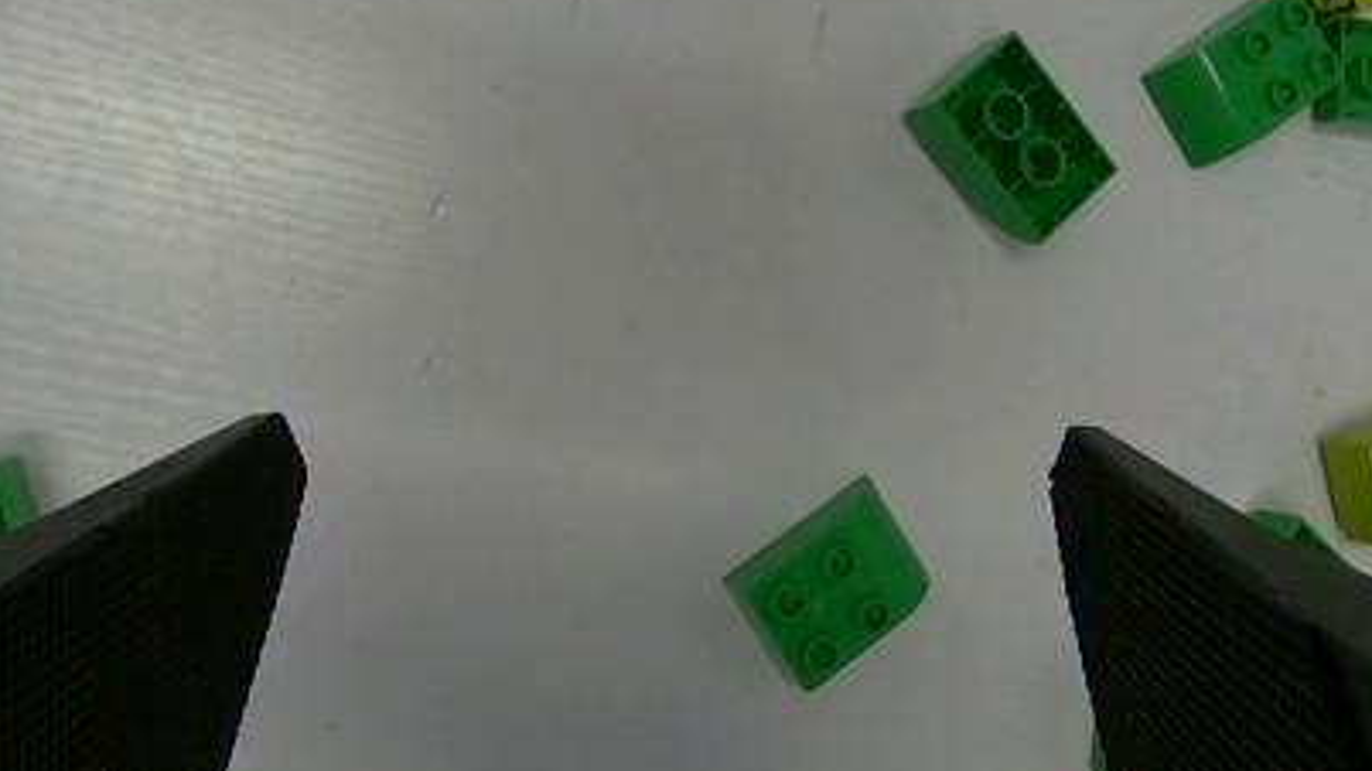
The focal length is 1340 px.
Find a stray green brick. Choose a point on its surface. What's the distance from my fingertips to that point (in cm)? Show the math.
Where the fingertips would meet: pixel (668, 443), depth ~ 14.9 cm
Stray green brick: pixel (994, 124), depth ~ 35.5 cm
Ahead = object depth - fingertip depth = 35.5 - 14.9 = 20.6 cm
Right of the fingertips ~ 7.8 cm
Down from the fingertips ~ -6.0 cm
Straight-line distance = sqrt(ahead**2 + right**2 + down**2) = sqrt(20.6**2 + 7.8**2 + (-6.0)**2) = 22.8 cm
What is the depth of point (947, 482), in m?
0.360
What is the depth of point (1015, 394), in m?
0.367
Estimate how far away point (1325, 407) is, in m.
0.397
